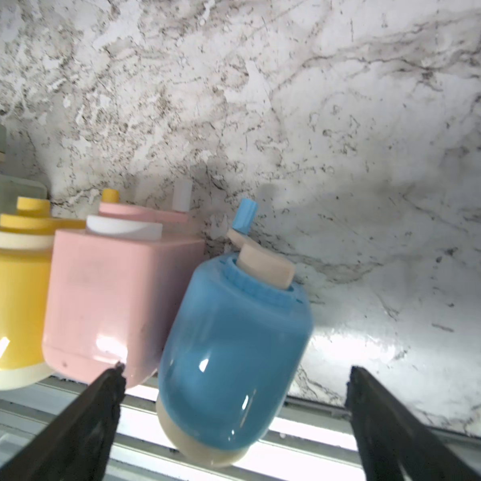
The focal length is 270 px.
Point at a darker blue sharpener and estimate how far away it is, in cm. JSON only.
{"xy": [235, 332], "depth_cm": 10.4}
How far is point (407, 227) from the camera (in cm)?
16.2
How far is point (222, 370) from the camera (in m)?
0.103
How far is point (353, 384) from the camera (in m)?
0.094
